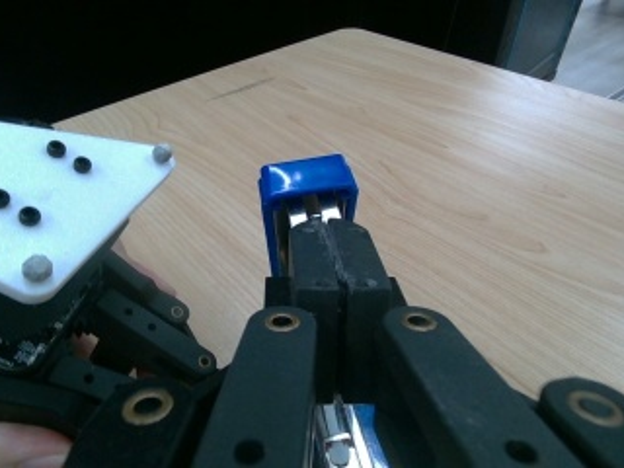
The distance between the lens and pixel <231, 215> is 30.6 cm.
Looking at pixel <6, 426> and pixel <615, 373>, what sits nearer the lens is pixel <6, 426>.
From where the picture was taken, pixel <585, 166> is about 34.2 cm away.
The photo places pixel <445, 285> at a depth of 25.3 cm.
Of the pair pixel <133, 147> and pixel <80, 346>, the one farther out is pixel <80, 346>.
